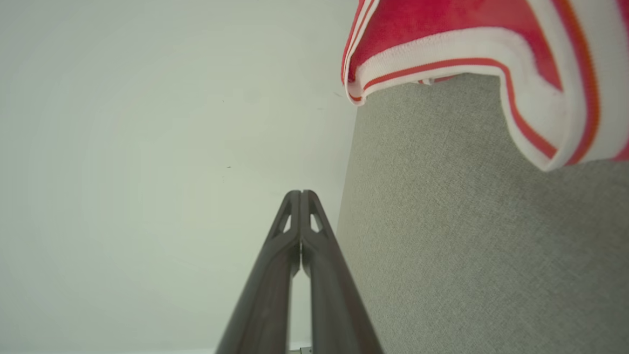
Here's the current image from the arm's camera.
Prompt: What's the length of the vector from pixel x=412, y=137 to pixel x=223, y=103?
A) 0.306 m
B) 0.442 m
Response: B) 0.442 m

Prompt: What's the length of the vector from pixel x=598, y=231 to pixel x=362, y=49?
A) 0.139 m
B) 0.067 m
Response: A) 0.139 m

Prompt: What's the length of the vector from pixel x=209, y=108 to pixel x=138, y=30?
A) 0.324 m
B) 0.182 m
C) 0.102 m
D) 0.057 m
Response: B) 0.182 m

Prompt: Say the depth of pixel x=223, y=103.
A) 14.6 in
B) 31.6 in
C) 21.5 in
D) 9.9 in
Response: C) 21.5 in

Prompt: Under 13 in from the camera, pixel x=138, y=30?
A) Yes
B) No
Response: B) No

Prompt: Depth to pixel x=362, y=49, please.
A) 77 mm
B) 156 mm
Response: B) 156 mm

